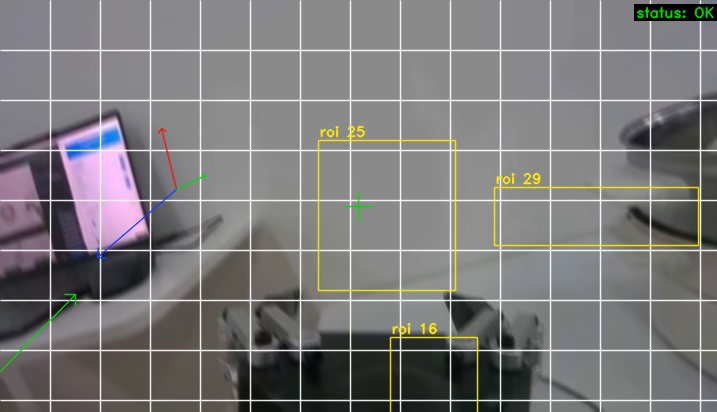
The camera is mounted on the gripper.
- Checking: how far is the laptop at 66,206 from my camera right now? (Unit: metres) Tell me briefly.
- About 0.663 metres from the camera.
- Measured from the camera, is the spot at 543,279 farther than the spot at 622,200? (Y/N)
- Y
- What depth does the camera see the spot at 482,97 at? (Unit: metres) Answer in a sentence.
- It's 0.599 metres away.
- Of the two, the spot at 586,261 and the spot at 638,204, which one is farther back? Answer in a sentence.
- I think the spot at 586,261.
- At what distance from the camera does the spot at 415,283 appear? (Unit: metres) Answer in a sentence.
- That's 0.678 metres.
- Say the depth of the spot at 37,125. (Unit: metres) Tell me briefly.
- Estimated at 0.680 metres.
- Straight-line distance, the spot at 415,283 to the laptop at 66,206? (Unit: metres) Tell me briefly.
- roughly 0.651 metres
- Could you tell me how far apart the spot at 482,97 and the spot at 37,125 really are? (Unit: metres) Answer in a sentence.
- That's roughly 0.805 metres.
